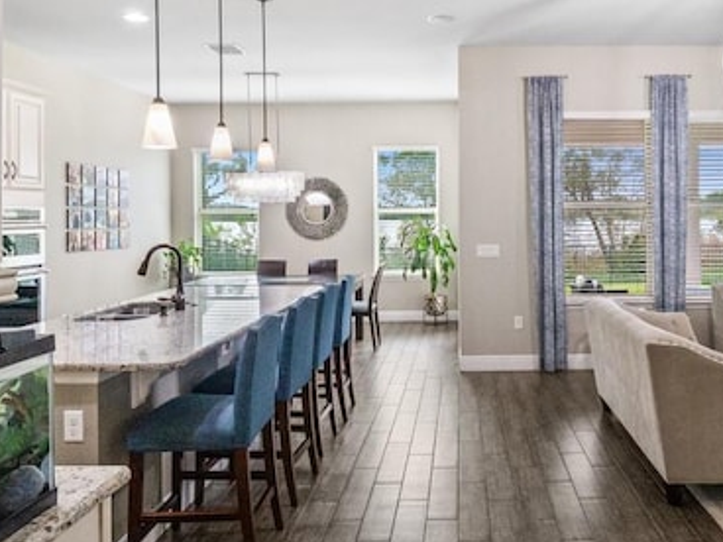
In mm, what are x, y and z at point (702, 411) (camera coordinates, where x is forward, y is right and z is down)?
(2974, 1577, 654)

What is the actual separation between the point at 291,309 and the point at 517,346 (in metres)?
3.17

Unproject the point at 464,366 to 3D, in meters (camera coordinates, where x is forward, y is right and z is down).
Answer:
(6.11, 0.95, 0.85)

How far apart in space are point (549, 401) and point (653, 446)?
1.81 meters

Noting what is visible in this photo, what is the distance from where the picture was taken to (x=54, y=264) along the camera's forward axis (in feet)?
23.0

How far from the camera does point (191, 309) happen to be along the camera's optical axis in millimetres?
4254

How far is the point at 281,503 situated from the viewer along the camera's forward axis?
349 centimetres

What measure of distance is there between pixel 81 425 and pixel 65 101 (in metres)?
5.23

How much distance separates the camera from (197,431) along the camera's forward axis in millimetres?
2805

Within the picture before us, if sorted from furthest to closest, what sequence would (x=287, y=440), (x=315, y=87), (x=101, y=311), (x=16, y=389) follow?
(x=315, y=87)
(x=101, y=311)
(x=287, y=440)
(x=16, y=389)

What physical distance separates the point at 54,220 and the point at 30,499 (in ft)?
20.1

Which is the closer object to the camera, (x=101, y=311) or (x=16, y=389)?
(x=16, y=389)

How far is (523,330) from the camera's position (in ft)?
19.9

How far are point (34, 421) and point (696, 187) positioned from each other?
585 cm

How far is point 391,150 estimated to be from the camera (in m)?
9.16

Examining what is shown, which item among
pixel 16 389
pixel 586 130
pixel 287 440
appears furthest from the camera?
pixel 586 130

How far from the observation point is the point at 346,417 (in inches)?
190

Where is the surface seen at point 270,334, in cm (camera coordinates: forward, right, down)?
(289, -36, 25)

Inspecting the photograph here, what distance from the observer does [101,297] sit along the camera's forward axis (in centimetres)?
792

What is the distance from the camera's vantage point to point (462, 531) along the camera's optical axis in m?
3.04

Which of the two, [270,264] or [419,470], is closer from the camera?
[419,470]

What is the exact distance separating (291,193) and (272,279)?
0.92m

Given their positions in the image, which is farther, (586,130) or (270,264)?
(270,264)
